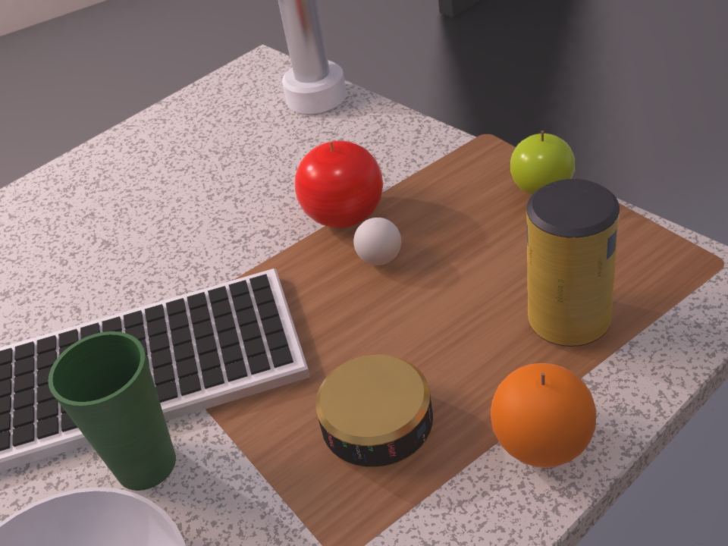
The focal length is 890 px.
The distance from the camera to the can at (374, 410) is 64.0 cm.
The distance from the camera to the surface at (727, 58) is 215.1 cm.
The distance from the camera to the cup at (120, 415) is 59.4 cm.
The distance from the camera to the ball at (377, 241) is 77.7 cm.
The distance from the camera to the surface at (368, 388) is 65.6 cm.
The distance from the camera to the surface at (284, 122) is 100.7 cm.
